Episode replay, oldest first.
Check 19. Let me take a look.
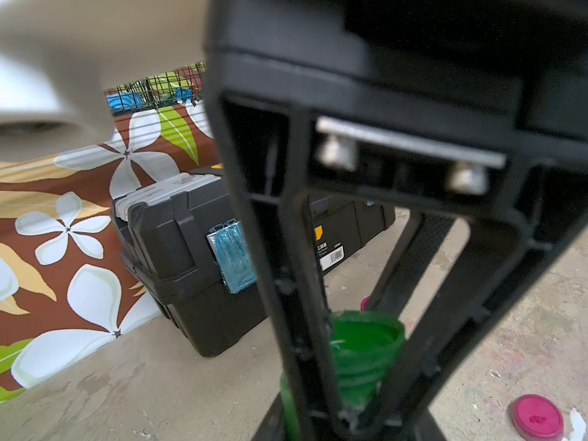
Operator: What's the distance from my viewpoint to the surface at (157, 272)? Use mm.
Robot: around 360 mm
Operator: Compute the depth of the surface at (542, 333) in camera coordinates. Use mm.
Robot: around 271 mm
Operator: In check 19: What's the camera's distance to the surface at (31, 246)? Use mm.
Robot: around 495 mm
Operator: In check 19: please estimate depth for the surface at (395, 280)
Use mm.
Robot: around 96 mm
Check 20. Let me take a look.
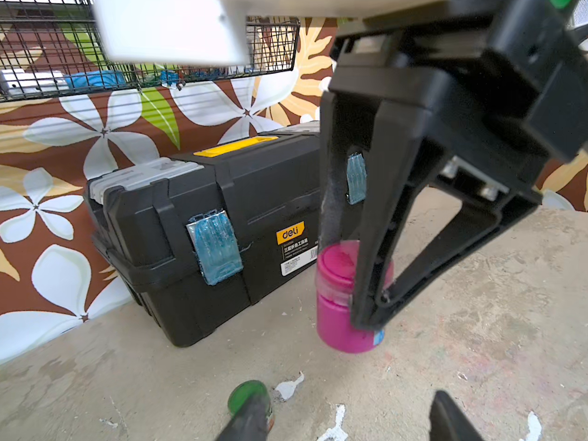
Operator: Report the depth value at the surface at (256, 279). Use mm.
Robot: around 441 mm
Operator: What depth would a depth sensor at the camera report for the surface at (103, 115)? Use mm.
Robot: around 521 mm
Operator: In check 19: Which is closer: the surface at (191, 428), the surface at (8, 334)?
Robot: the surface at (191, 428)
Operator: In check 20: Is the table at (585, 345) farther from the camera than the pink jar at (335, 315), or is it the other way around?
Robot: the table
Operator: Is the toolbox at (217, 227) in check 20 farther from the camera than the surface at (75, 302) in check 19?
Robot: nope
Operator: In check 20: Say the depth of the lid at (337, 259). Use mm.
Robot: around 131 mm
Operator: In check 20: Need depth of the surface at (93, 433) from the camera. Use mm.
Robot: around 331 mm
